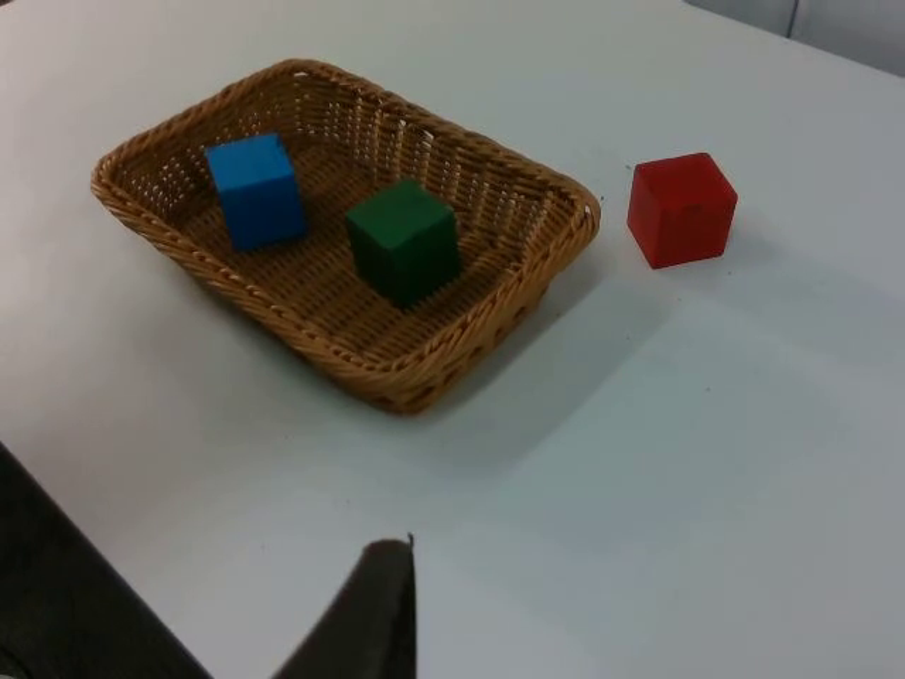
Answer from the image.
For the red cube, the width is 0.072m.
From the viewpoint of this photo, the basket is 0.460m away.
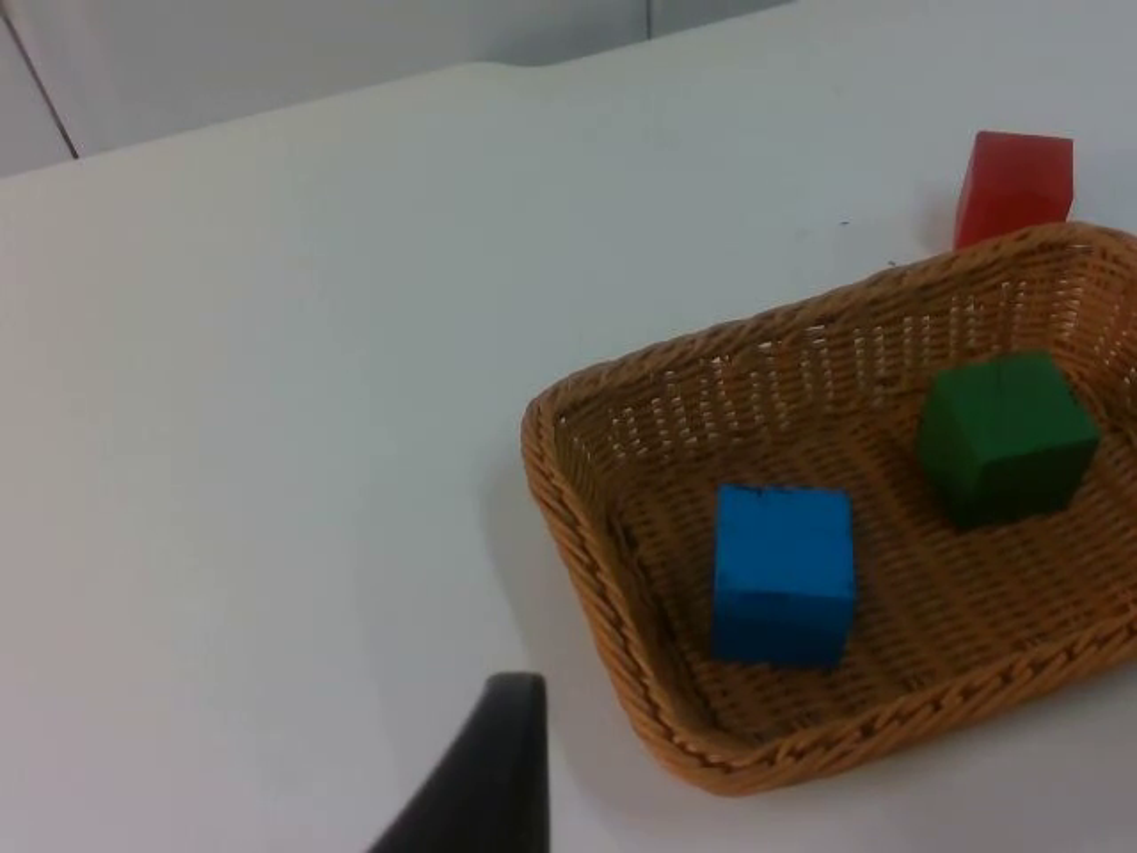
For the blue cube at 784,573, the width is 0.049m.
From the viewpoint of this photo, the red cube at 1015,185 is 0.544m away.
